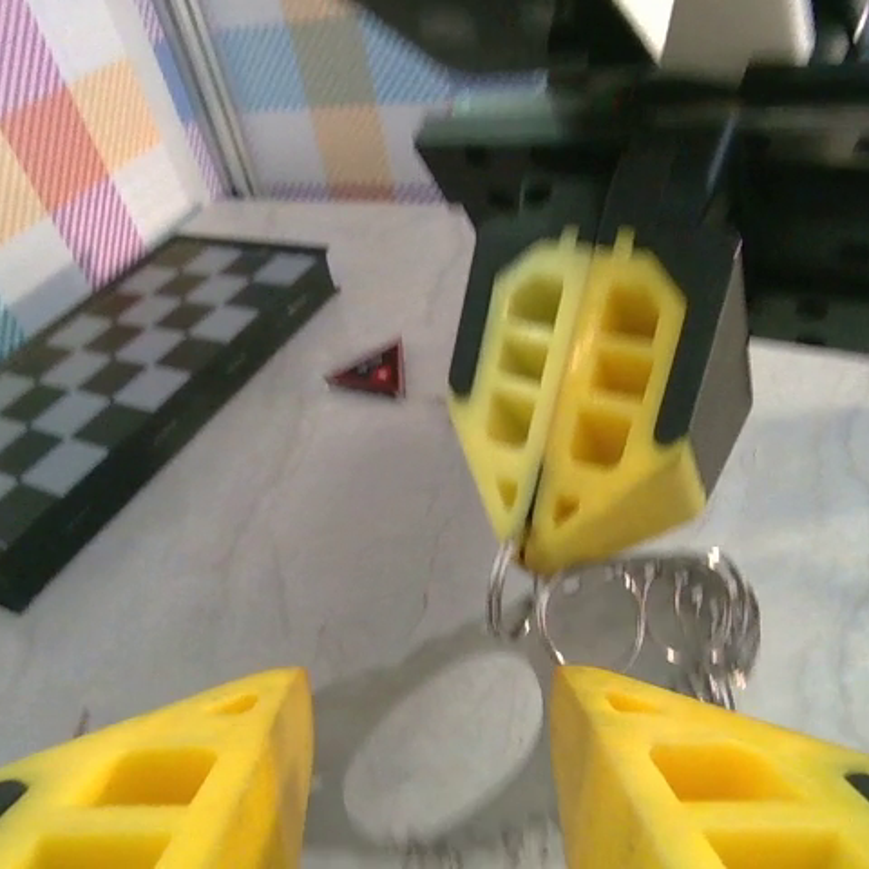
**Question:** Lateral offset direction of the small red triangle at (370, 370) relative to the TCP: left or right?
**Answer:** left

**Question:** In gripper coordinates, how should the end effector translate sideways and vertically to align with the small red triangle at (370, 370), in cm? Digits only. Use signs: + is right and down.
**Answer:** (-3.9, 10.9)

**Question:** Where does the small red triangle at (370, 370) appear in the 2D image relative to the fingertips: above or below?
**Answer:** above

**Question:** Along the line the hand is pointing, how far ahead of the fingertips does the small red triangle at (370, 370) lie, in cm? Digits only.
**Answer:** 41.3

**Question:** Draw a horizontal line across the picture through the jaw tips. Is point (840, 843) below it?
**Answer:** yes

